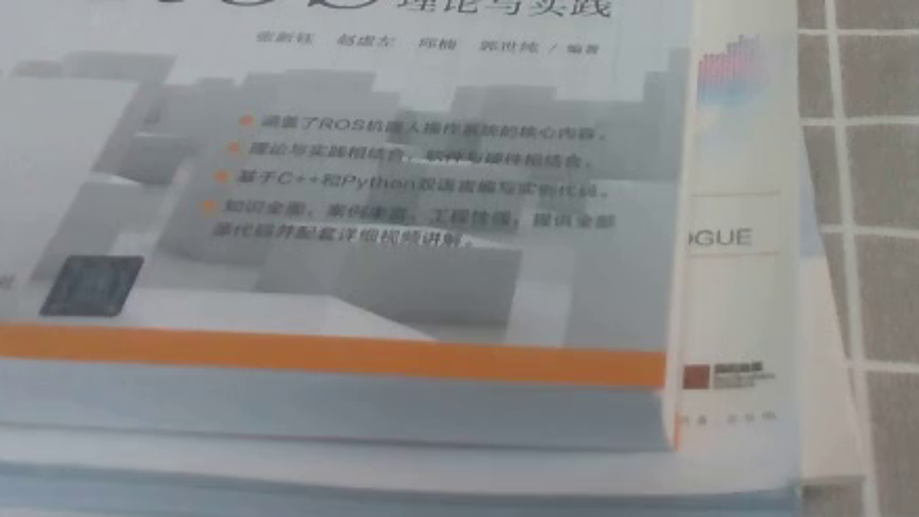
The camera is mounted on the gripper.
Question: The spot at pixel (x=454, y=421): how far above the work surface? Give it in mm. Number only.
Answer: 29

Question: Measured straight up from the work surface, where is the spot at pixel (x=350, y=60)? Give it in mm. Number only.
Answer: 40

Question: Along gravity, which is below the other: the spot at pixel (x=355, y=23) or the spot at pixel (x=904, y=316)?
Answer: spot at pixel (x=904, y=316)

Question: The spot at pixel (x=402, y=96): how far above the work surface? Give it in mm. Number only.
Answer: 40

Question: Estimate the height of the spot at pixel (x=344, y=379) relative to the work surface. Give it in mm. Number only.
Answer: 39

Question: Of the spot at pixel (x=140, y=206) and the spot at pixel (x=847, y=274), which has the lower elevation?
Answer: spot at pixel (x=847, y=274)

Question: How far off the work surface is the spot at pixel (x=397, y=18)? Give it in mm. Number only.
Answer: 41

